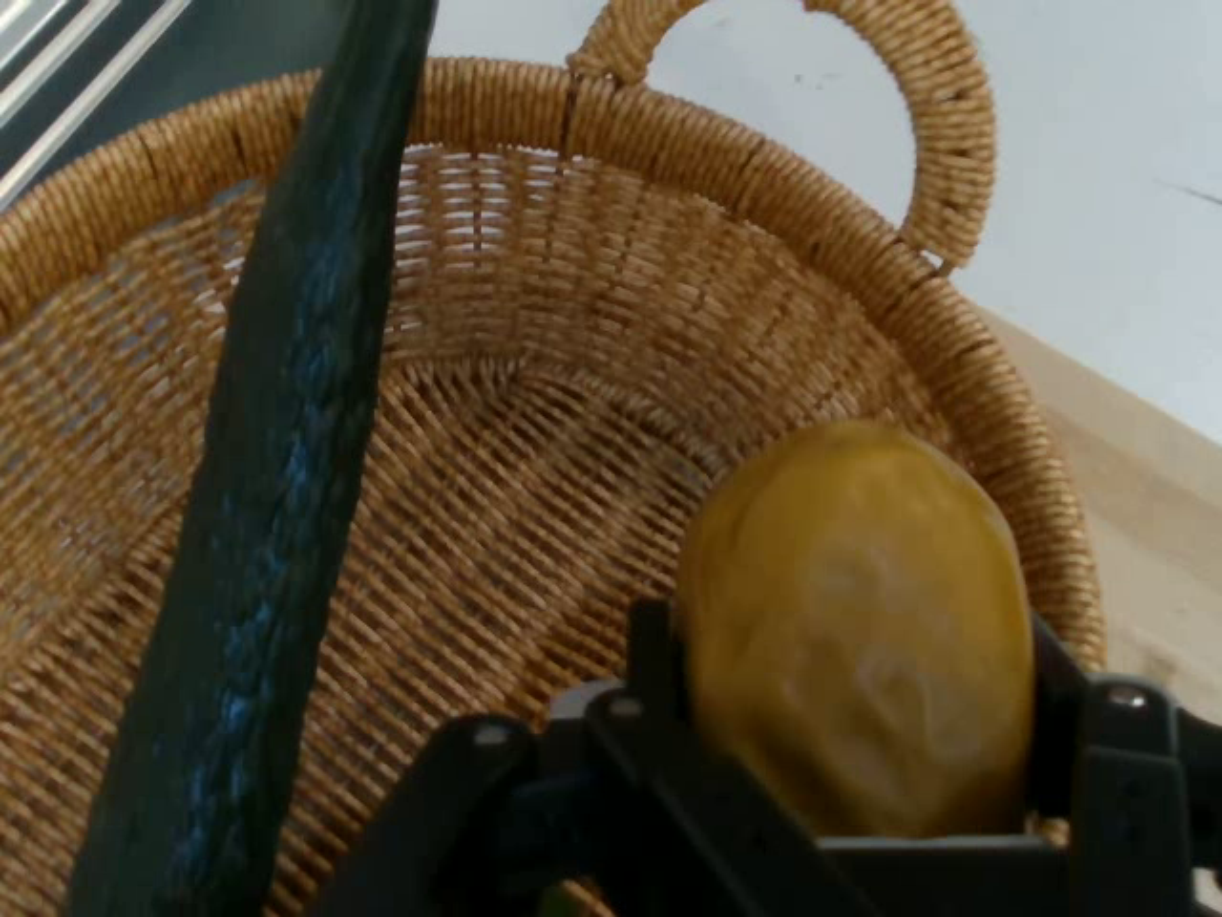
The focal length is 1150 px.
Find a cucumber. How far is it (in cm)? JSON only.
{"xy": [193, 797], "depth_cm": 23.1}
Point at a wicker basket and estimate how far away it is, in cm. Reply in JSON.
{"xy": [638, 295], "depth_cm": 32.7}
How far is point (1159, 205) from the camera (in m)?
0.388
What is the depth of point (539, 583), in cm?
30.7
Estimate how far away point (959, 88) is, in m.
0.252
